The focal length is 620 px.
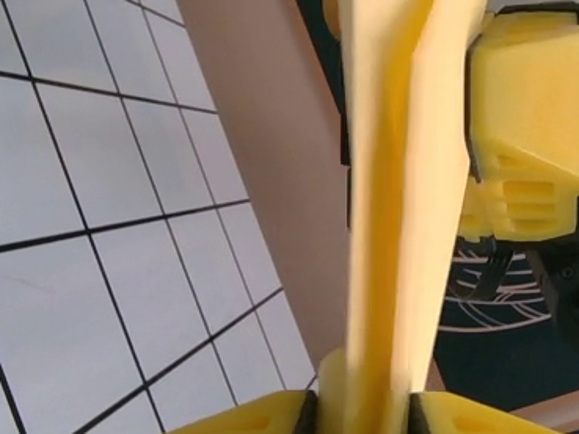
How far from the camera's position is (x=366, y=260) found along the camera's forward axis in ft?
0.25

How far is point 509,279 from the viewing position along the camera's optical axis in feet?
2.28

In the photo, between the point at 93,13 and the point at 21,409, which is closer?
the point at 21,409

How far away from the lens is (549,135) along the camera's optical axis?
111 mm

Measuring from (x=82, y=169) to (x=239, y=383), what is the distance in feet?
0.69

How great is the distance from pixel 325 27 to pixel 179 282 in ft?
1.29

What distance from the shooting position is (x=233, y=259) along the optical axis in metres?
0.58

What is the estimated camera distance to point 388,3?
73 millimetres

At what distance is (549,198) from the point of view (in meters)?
0.12

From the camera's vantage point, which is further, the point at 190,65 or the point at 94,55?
the point at 190,65

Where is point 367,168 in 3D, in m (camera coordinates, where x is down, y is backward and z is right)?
(-0.006, -0.075, 0.010)

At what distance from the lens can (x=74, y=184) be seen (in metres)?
0.40

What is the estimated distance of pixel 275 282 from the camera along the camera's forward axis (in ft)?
2.15

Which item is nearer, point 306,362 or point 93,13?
point 93,13

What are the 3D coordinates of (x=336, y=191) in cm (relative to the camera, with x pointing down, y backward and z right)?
(-3.0, -73.7, 5.7)

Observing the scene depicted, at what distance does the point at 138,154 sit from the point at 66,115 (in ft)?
0.26

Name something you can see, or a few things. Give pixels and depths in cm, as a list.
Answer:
- folded paper [389,49]: 7.4 cm

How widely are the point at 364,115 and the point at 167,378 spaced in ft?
1.22
